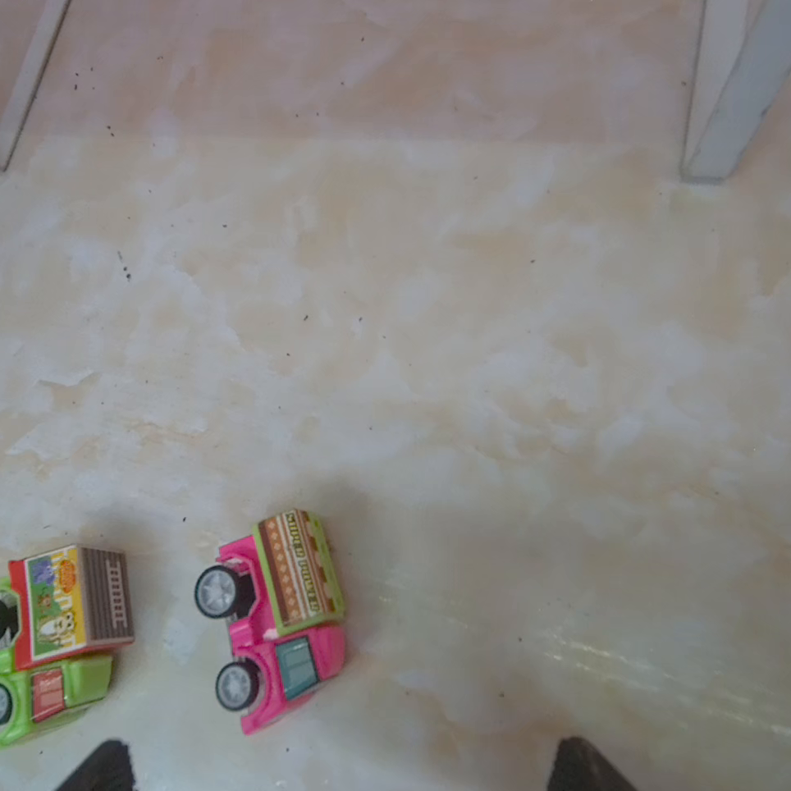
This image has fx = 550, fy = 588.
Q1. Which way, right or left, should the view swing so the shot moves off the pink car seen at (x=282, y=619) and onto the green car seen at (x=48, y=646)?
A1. Left.

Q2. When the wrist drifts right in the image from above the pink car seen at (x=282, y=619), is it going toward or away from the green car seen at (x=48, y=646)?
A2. Away from.

